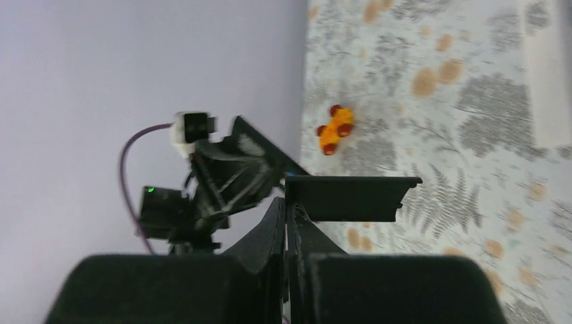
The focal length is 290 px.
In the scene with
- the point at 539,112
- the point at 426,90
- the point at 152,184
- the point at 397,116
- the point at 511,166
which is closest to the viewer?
the point at 539,112

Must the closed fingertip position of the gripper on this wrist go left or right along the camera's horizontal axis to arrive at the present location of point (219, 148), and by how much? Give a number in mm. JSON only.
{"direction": "left", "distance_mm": 85}

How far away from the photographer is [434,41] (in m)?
0.376

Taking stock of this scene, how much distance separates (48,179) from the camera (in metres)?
0.653

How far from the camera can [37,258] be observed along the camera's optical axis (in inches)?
26.75

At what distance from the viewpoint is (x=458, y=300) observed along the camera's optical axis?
0.100 feet

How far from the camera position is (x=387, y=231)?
46.9 centimetres

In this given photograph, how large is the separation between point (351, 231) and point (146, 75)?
581 mm

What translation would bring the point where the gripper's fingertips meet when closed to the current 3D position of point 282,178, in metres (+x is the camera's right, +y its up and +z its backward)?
(-0.006, 0.005, -0.156)

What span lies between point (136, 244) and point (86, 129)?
31.2 centimetres

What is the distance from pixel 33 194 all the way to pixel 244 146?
2.023ft

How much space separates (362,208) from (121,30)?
0.722 m

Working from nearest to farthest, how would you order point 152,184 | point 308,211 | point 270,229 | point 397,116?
point 270,229, point 308,211, point 397,116, point 152,184

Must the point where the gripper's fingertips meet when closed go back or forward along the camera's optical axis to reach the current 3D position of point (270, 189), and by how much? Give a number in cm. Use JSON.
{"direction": "forward", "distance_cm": 19.6}

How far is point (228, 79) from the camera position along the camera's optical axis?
755mm

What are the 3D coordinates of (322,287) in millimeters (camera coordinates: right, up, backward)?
(4, -13, -32)

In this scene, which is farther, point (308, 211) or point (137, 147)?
point (137, 147)

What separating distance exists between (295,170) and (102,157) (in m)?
0.596

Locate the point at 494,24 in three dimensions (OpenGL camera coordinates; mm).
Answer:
(219, 150, -307)

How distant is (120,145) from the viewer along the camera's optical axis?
0.694m

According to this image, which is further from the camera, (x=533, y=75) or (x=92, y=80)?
(x=92, y=80)

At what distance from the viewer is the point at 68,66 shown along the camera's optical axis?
2.042 feet

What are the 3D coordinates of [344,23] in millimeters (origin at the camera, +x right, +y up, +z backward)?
(108, 275, -565)

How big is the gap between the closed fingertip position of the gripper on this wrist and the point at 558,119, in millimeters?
248

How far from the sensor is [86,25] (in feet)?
2.032

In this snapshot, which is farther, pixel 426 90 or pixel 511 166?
pixel 426 90

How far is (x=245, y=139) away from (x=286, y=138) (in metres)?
0.524
